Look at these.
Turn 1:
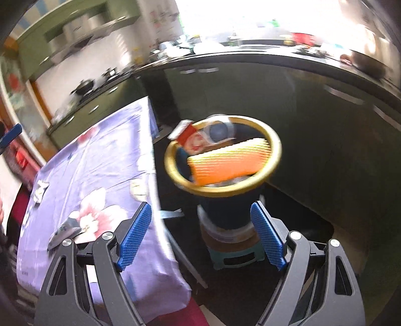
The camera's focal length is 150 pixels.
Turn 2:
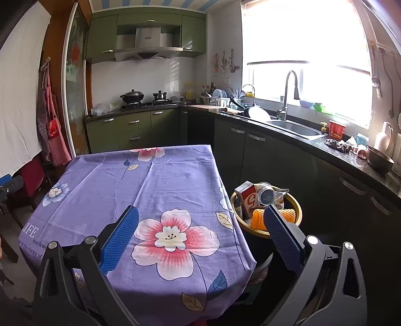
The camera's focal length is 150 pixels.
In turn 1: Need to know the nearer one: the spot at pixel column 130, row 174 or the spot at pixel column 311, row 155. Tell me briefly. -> Looks like the spot at pixel column 130, row 174.
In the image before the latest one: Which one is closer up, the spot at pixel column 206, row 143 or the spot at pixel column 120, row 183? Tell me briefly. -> I'd say the spot at pixel column 120, row 183.
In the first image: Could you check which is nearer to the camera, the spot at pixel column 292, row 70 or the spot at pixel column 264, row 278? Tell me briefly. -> The spot at pixel column 292, row 70 sits closer.
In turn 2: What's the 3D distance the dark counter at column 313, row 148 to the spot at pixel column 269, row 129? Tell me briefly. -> That's roughly 28.1 cm.
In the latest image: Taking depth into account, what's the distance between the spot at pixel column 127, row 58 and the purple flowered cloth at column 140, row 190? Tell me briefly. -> 227.4 cm or so.
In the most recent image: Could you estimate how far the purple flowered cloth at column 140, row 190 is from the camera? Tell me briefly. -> About 40.6 cm from the camera.
